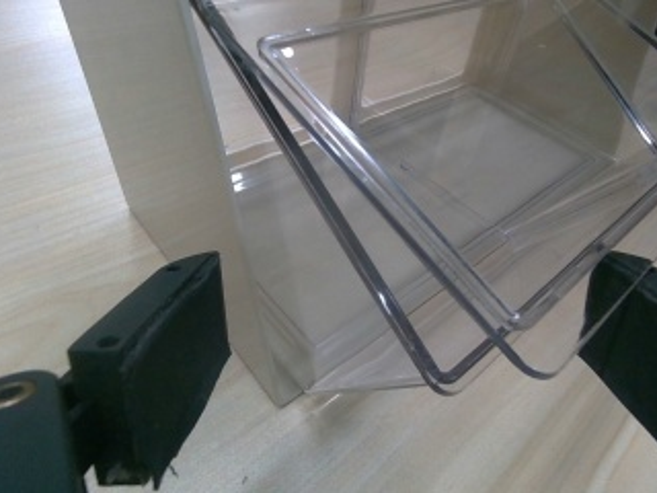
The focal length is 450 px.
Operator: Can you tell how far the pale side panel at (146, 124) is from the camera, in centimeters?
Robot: 13.6 centimeters
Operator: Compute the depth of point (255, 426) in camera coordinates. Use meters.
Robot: 0.150 meters
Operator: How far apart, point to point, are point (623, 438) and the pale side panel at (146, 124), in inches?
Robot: 7.6 inches
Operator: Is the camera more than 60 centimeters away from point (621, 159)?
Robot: nope
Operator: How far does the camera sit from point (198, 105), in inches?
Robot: 3.9 inches
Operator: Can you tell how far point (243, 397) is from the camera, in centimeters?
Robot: 15.6 centimeters
